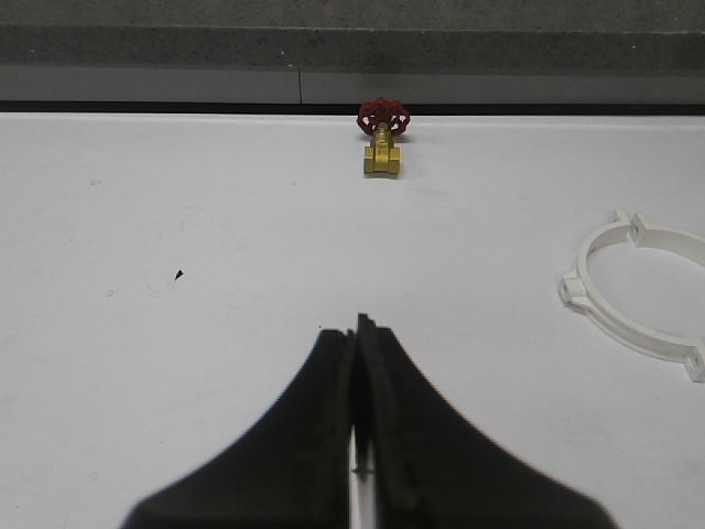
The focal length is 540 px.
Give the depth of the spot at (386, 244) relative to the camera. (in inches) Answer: 17.8
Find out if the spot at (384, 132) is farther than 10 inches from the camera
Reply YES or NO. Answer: YES
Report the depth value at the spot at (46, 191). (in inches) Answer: 19.5
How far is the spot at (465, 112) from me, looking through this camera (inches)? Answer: 22.9
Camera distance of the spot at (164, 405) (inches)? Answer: 13.8
